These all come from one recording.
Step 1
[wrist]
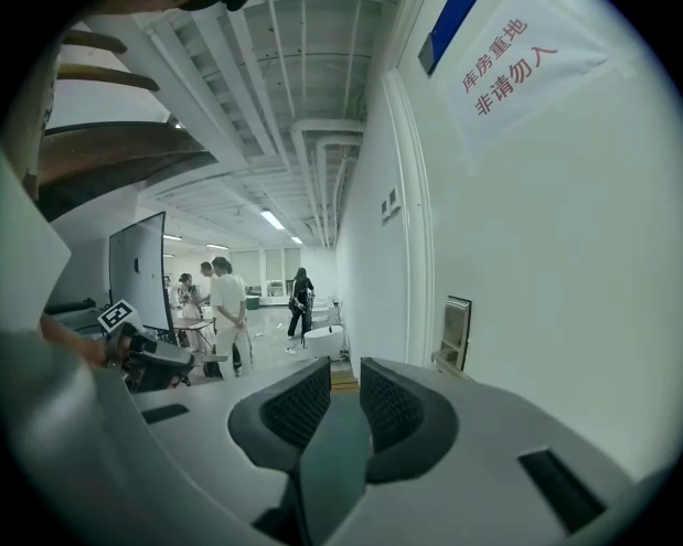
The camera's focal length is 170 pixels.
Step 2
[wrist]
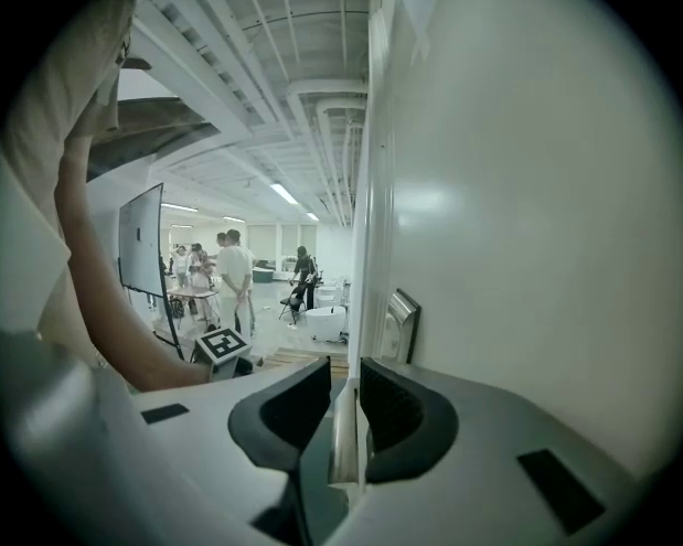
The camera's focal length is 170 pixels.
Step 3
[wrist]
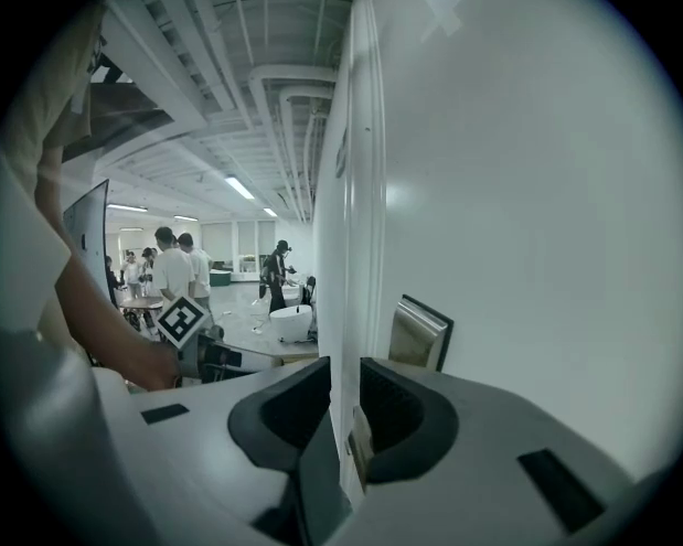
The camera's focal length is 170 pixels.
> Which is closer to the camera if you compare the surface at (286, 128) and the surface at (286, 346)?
Pretty sure it's the surface at (286, 128).
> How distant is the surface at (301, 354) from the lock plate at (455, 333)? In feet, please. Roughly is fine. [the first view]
Estimated: 10 feet.
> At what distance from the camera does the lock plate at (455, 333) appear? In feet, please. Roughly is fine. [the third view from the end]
Its depth is about 1 foot.
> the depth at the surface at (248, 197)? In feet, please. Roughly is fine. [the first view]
Somewhere near 8 feet.
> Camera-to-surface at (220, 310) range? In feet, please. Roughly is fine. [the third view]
Looks like 11 feet.
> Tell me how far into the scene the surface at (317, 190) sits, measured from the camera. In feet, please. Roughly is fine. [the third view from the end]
I'd estimate 7 feet.
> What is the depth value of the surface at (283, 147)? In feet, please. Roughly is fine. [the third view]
5 feet, roughly.
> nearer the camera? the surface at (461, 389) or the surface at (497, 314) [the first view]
The nearer one is the surface at (461, 389).
